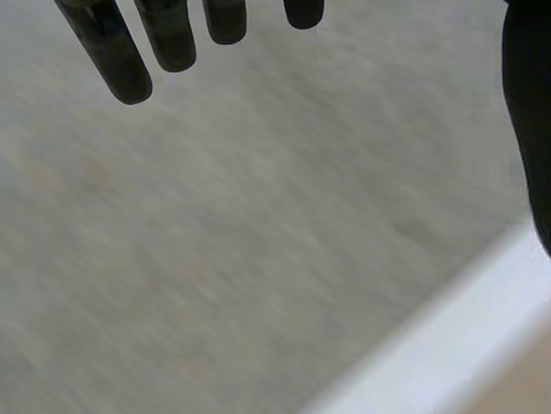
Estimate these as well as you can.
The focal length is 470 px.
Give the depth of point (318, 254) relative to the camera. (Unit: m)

0.626 m

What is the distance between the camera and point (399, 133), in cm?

64.1 cm

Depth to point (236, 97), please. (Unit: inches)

24.3 in

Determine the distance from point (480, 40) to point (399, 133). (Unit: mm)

186 mm

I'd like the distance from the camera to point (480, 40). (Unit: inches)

25.8 in

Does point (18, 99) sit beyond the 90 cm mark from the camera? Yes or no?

no

